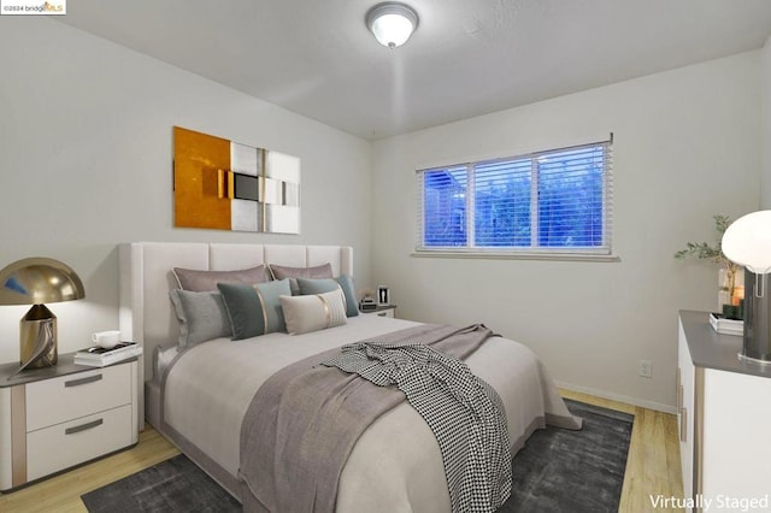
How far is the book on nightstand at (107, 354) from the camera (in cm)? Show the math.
Endpoints: (73, 361), (142, 349)
True size ≈ 40.1 cm
Size in pixels = √((142 - 73)² + (361 - 349)²) = 70 px
Focal length ≈ 360 px
Depth = focal length × true size / size in pixels = 360 × 40.1 / 70 = 206.2 cm
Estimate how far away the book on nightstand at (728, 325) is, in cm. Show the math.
Endpoints: (709, 321), (743, 327)
True size ≈ 16.4 cm
Size in pixels = √((743 - 709)² + (327 - 321)²) = 35 px
Depth = focal length × true size / size in pixels = 360 × 16.4 / 35 = 168.7 cm
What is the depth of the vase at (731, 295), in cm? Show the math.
Endpoints: (731, 264), (730, 318)
True size ≈ 30.5 cm
Size in pixels = √((731 - 730)² + (318 - 264)²) = 54 px
Depth = focal length × true size / size in pixels = 360 × 30.5 / 54 = 203.3 cm
